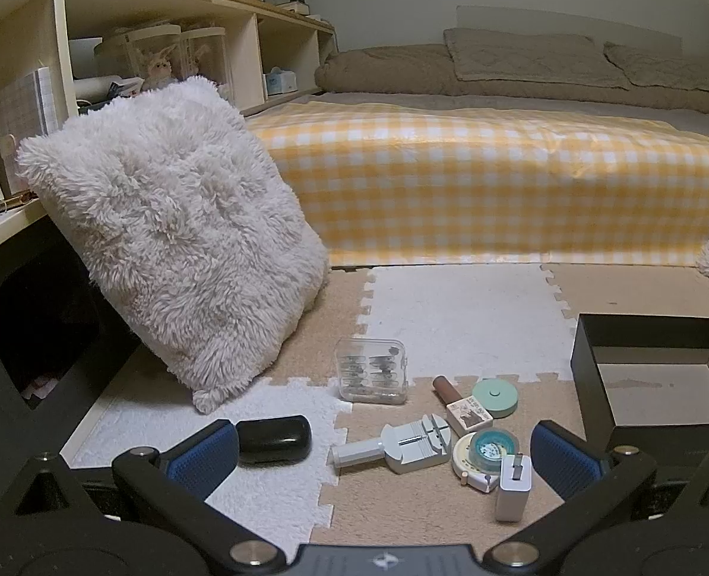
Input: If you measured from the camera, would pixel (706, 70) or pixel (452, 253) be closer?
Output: Closer: pixel (452, 253)
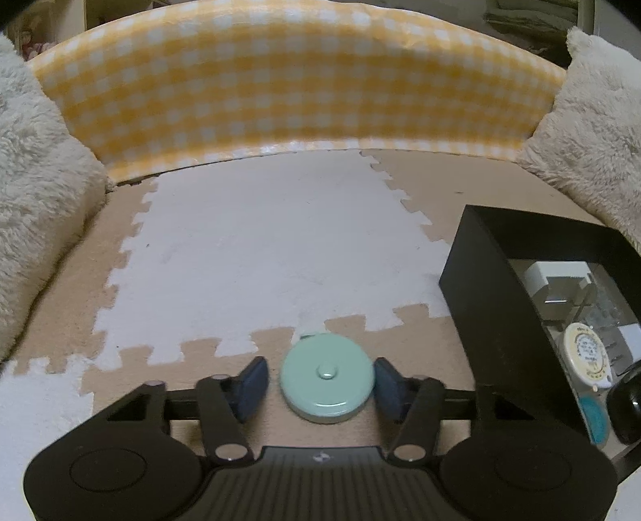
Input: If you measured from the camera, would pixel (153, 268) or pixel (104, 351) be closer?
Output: Closer: pixel (104, 351)
